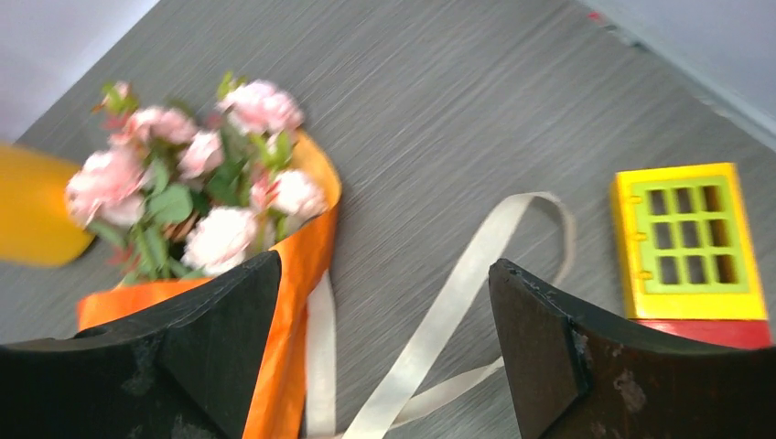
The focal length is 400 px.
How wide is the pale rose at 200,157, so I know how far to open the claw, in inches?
1.6 in
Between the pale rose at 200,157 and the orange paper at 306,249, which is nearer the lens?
The orange paper is closer to the camera.
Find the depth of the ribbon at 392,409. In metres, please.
Somewhere near 0.302 m.
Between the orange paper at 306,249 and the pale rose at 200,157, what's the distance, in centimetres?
Roughly 13.7 cm in a straight line.
